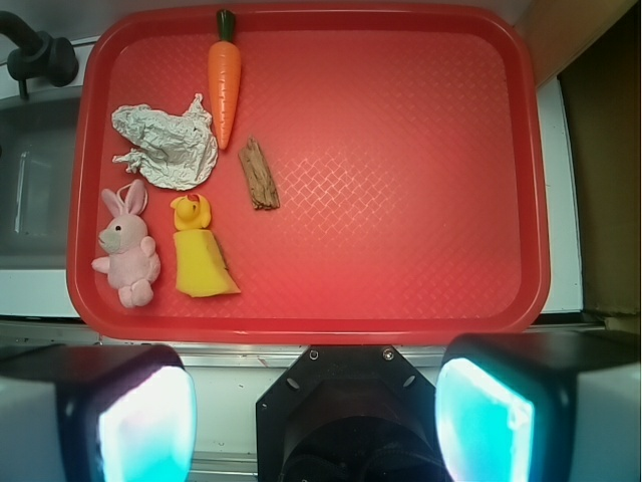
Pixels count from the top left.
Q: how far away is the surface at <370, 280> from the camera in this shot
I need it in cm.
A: 28.4 cm
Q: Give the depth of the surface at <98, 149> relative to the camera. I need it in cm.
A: 29.6 cm
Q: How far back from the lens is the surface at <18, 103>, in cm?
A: 31.3 cm
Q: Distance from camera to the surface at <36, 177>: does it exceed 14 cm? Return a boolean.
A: true
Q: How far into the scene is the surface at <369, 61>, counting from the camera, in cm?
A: 29.8 cm
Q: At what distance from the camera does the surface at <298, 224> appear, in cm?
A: 28.8 cm
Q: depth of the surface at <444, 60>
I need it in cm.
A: 29.6 cm
